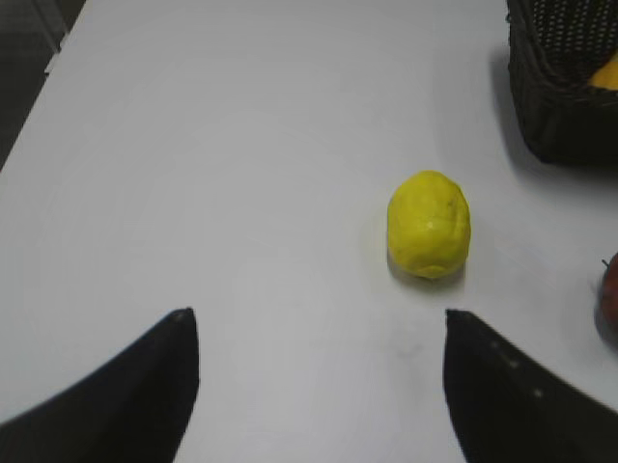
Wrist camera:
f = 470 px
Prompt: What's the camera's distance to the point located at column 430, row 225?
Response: 30.6 cm

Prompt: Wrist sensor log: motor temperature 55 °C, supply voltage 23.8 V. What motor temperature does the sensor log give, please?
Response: 55 °C

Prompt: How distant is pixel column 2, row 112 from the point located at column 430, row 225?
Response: 158.1 cm

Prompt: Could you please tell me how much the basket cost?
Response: I can't tell the basket's price from a photo.

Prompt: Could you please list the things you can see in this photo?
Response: Yellow rounded object, dark basket, reddish object, white table, dark gripper fingers

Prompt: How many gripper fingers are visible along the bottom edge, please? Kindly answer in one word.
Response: Two

